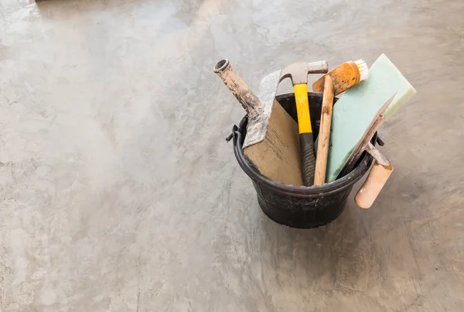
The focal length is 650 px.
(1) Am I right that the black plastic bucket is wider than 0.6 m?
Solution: No
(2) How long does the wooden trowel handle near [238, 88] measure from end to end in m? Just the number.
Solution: 0.14
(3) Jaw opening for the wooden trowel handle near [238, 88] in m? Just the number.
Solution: 0.03
